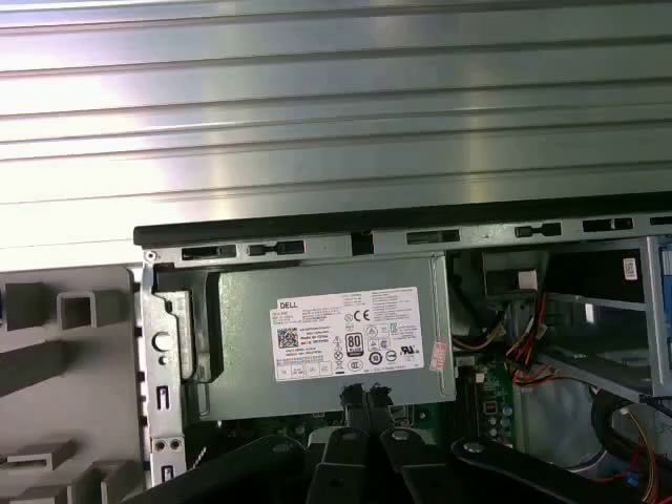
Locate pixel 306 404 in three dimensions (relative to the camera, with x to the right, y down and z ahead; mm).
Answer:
(-15, 76, 214)

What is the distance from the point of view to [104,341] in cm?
36.1

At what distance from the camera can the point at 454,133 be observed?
380 millimetres

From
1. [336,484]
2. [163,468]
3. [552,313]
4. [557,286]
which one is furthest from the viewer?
[552,313]

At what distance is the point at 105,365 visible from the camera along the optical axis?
361 mm

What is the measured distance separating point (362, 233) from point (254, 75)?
0.243m

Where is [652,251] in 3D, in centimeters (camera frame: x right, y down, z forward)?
(16.6, -0.3, 21.5)

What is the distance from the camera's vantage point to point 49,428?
35.7cm

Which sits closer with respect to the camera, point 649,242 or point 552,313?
point 649,242

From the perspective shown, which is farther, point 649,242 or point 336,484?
point 649,242

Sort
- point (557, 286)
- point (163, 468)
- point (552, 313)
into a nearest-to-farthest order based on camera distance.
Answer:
1. point (163, 468)
2. point (557, 286)
3. point (552, 313)

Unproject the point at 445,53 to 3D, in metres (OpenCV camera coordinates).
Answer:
(0.102, -0.189, 0.381)

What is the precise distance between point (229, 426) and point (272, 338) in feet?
0.555

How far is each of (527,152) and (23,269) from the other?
0.469 m

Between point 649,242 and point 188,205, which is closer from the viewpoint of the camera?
point 649,242

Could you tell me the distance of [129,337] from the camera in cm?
36.2

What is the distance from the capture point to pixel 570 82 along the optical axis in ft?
1.260

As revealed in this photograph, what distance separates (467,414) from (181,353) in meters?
0.257

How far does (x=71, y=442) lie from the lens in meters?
0.357

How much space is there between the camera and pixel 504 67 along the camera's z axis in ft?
1.256

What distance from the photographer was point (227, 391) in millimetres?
213

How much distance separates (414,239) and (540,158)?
9.55 inches

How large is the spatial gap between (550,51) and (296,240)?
338mm
